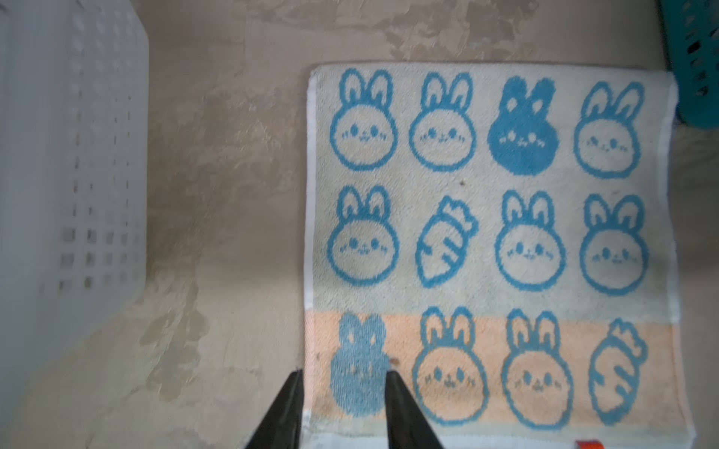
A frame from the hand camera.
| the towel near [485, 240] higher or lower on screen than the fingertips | higher |
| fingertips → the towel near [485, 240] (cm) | 14.2 |
